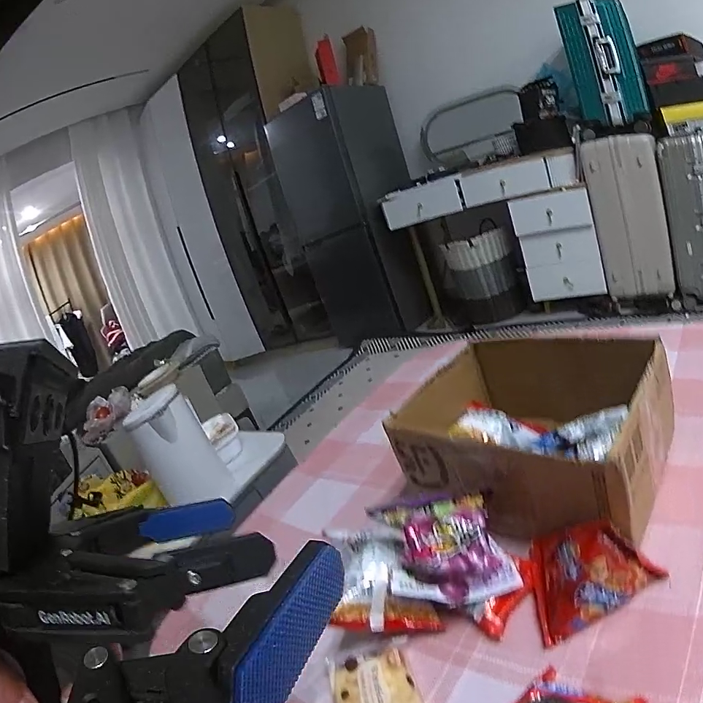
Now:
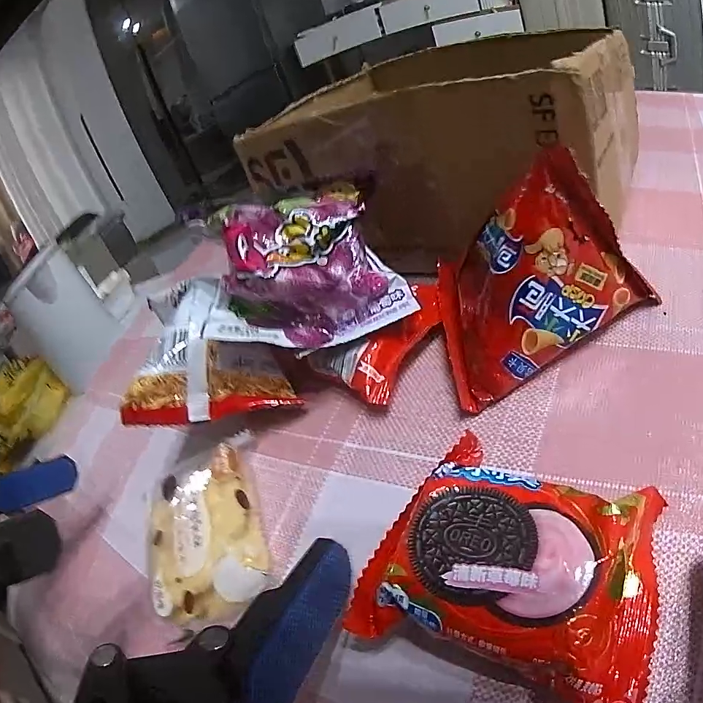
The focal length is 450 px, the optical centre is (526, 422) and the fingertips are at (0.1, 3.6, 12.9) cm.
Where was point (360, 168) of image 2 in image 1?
[483, 487]
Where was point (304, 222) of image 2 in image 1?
[452, 526]
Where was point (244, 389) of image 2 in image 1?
[407, 615]
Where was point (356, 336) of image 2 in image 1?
[484, 596]
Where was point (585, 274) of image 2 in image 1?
[618, 575]
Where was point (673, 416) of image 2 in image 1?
[662, 654]
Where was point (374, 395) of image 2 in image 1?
[494, 631]
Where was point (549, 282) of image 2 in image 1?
[597, 584]
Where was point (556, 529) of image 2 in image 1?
out of view
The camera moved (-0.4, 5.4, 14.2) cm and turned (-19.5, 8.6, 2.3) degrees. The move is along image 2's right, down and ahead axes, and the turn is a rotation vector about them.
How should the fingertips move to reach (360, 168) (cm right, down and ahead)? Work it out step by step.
Match in image 1: (483, 487)
Lens distortion: too large to triangulate
Depth ≈ 18.4 cm
Right of the camera ≈ -8.1 cm
Down from the camera ≈ -12.4 cm
Offset = (right, down, depth) - fingertips = (-8.1, -12.4, 18.4) - (0.1, 3.6, 12.9) = (-8.2, -16.0, 5.5) cm
Between the fingers? no
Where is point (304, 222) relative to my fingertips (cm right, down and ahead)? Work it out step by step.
Match in image 1: (452, 526)
Lens distortion: too large to triangulate
Depth ≈ 15.3 cm
Right of the camera ≈ -9.0 cm
Down from the camera ≈ -8.1 cm
Offset = (right, down, depth) - fingertips = (-9.0, -8.1, 15.3) - (0.1, 3.6, 12.9) = (-9.1, -11.7, 2.4) cm
Between the fingers? no
